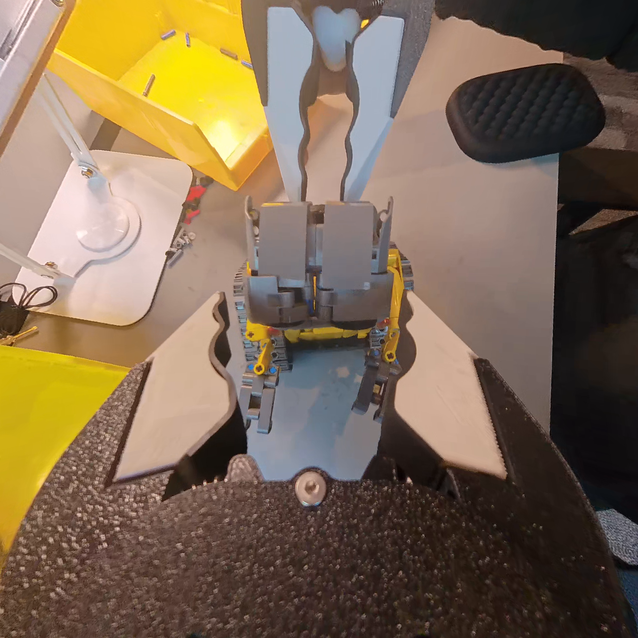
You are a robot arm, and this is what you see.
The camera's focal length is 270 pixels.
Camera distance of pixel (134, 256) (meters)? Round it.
0.32
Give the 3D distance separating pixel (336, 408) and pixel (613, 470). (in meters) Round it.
0.25
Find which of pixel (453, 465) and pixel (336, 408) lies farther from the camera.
pixel (336, 408)
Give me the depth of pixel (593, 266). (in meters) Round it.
0.29
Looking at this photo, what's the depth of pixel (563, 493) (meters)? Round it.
0.06
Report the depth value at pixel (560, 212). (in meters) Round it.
0.43
